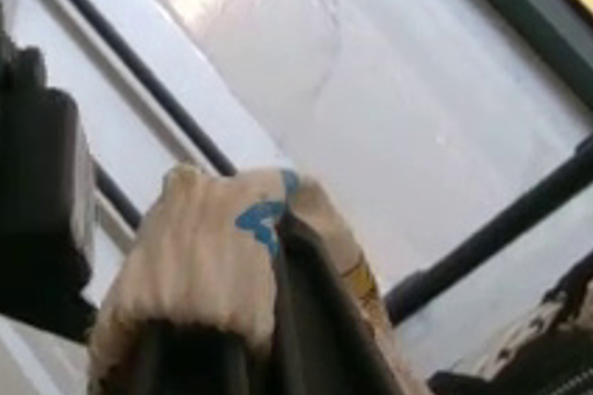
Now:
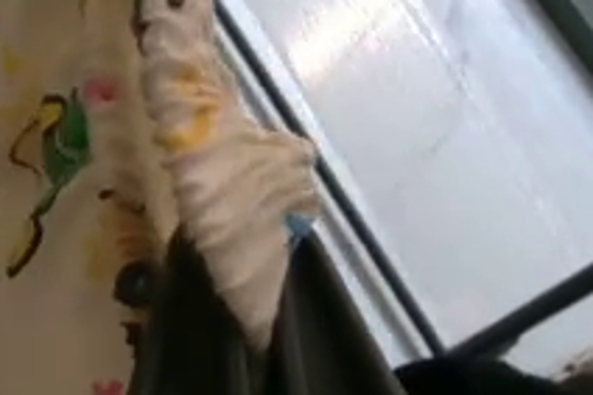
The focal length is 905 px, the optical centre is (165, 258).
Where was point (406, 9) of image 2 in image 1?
out of view
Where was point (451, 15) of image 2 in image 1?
out of view
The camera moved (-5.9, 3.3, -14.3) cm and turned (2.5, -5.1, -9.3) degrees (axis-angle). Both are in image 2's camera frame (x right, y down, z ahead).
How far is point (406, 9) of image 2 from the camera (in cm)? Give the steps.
In image 1: out of view, so can't triangulate
Depth by eye: about 126.5 cm
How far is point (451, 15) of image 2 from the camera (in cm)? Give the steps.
In image 1: out of view, so can't triangulate
Depth by eye: about 128.9 cm
